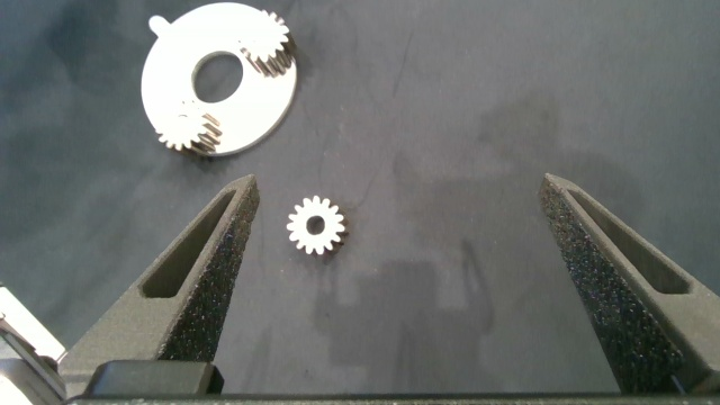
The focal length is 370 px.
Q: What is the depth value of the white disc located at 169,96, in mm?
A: 314 millimeters.
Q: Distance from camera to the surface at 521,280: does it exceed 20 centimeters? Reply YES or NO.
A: YES.
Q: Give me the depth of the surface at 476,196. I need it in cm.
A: 27.9 centimeters.
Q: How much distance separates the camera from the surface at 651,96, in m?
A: 0.276 meters.
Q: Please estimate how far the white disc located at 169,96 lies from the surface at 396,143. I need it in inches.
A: 7.9 inches.
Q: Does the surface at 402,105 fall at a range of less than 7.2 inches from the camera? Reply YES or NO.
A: NO.
